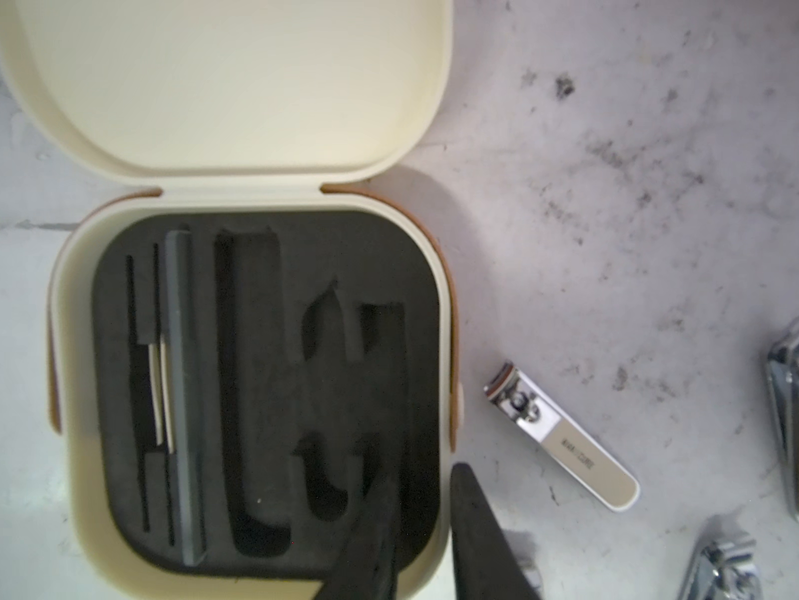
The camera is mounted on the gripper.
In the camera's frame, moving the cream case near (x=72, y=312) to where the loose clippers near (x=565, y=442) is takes 13.5 centimetres to the right, 3.5 centimetres down and 0.8 centimetres forward.
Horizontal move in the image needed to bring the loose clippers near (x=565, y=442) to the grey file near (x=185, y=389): left.
